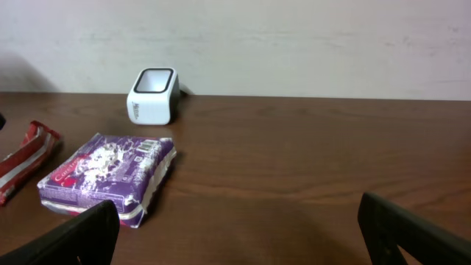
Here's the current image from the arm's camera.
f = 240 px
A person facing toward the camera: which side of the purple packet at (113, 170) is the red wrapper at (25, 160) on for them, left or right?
right
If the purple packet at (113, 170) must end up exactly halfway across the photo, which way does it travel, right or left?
right
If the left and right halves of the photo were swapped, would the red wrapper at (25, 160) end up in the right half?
yes
